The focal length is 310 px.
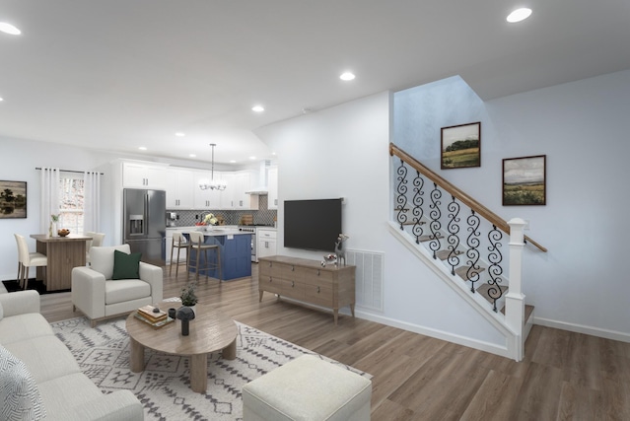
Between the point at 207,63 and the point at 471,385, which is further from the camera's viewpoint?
the point at 207,63

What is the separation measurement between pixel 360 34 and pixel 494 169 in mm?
2740

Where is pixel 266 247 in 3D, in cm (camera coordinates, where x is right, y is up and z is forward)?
(-122, -95, 788)

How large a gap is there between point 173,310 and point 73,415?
1753 millimetres

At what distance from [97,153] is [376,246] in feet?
22.9

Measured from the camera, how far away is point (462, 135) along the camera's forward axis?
14.6ft

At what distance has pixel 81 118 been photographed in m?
4.97

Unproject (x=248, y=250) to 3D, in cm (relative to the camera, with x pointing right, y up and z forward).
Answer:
(-141, -86, 666)

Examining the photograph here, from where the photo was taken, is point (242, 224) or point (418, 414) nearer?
point (418, 414)

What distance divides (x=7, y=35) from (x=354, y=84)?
323 cm

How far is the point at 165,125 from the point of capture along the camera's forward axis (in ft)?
17.7

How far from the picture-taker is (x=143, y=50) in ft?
9.56

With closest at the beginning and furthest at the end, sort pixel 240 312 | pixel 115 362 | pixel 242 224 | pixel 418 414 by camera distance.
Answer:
pixel 418 414
pixel 115 362
pixel 240 312
pixel 242 224

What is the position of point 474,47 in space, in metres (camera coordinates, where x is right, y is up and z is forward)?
(1.46, 1.49, 2.86)

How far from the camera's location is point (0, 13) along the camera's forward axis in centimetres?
234

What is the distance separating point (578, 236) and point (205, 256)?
6.03 metres

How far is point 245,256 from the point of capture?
6.56 meters

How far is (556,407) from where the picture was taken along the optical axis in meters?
2.25

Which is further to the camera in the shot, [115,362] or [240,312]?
[240,312]

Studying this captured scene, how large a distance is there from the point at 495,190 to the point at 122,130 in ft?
20.5

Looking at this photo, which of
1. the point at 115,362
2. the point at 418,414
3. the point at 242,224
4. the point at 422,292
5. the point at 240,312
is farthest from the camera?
the point at 242,224

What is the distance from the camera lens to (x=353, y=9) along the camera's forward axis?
2321 mm

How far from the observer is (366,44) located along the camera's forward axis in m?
2.82
